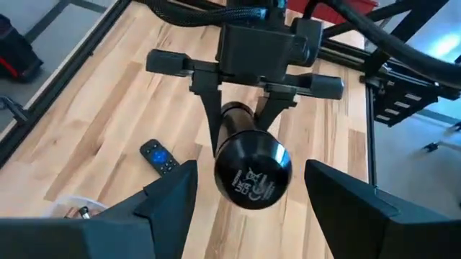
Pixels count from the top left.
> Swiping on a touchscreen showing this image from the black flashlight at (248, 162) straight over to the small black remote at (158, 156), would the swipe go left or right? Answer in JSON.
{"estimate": "left"}
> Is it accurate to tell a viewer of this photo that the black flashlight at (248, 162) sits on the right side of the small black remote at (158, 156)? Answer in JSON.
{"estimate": "yes"}
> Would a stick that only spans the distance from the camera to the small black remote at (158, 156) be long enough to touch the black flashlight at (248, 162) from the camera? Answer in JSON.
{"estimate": "yes"}
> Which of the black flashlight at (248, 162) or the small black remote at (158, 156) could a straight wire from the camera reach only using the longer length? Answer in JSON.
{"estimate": "the small black remote"}
